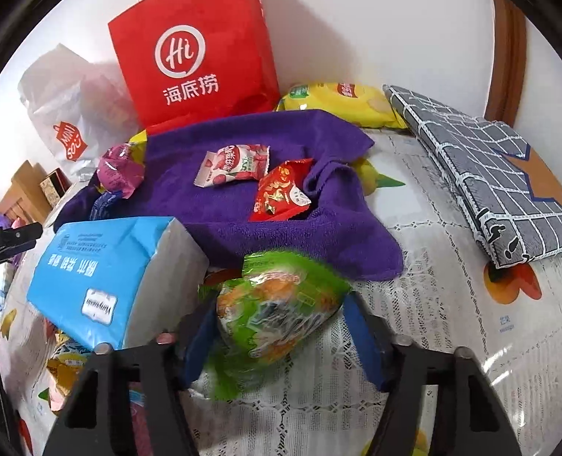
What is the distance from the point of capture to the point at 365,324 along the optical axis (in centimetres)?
8.2

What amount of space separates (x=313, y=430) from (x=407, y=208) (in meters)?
0.17

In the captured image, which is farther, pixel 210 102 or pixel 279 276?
pixel 210 102

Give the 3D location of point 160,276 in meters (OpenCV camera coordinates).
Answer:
(-0.062, 0.024, 0.103)

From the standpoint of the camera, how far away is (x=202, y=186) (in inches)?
8.18

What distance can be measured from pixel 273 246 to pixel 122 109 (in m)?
0.40

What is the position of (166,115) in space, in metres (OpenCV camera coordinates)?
(-0.181, -0.180, 0.295)

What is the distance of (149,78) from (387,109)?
0.35m

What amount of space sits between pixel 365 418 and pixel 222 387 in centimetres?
7.5

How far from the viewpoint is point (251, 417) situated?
8.8 centimetres

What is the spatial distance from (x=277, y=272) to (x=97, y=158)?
0.44 m

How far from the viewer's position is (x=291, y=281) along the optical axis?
0.09 metres

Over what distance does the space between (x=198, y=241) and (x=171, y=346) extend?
0.273 feet

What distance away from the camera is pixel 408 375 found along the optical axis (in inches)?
2.03

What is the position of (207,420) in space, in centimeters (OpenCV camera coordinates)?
(-4.1, 10.5, 8.6)

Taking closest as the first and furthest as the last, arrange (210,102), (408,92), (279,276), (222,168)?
(279,276) < (222,168) < (210,102) < (408,92)

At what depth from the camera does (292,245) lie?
12.9 centimetres

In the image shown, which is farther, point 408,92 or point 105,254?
point 408,92

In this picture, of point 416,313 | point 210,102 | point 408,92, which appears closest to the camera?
point 416,313

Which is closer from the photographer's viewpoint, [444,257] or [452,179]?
[444,257]

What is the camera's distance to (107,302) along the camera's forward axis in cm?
8.0

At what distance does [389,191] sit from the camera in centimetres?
18.5

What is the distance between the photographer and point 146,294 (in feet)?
0.30
